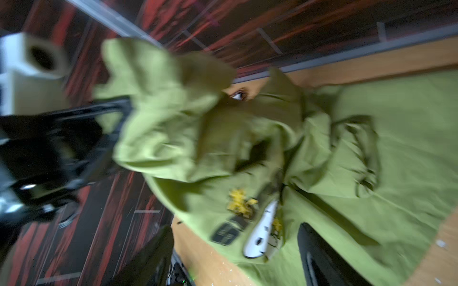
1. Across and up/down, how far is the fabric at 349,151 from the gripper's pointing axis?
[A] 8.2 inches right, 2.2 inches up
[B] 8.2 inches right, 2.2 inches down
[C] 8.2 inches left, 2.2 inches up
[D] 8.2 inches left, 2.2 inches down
B
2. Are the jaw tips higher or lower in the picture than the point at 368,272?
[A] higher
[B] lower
A
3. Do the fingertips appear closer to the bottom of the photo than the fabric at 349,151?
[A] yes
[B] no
A
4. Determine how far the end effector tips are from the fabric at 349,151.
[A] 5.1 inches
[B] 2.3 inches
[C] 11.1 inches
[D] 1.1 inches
C
